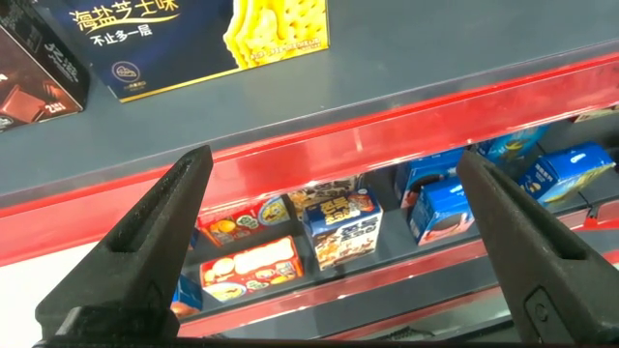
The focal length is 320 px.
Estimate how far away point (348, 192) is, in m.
0.45
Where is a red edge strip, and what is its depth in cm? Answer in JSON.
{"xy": [289, 174], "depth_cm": 21.1}
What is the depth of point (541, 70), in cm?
21.1
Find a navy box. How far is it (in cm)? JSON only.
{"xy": [184, 39], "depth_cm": 19.5}
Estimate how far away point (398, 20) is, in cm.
24.0
